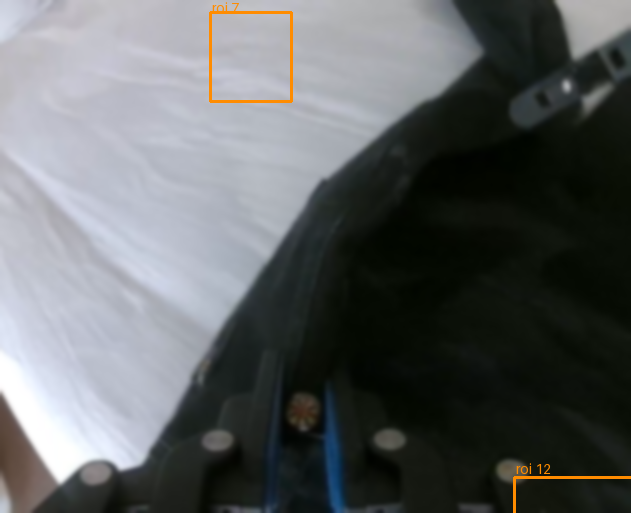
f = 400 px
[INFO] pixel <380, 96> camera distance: 31.0 centimeters.
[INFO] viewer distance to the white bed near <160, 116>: 34.5 centimeters.
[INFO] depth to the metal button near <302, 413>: 9.8 centimeters.
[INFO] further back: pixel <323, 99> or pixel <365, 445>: Pixel <323, 99>.
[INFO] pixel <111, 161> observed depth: 32.8 centimeters.
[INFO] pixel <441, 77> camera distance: 31.3 centimeters.
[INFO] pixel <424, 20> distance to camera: 35.6 centimeters.
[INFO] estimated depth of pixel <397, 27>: 35.6 centimeters.
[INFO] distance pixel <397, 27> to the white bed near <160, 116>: 25.7 centimeters.
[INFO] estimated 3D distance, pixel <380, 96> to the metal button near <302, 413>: 28.2 centimeters.
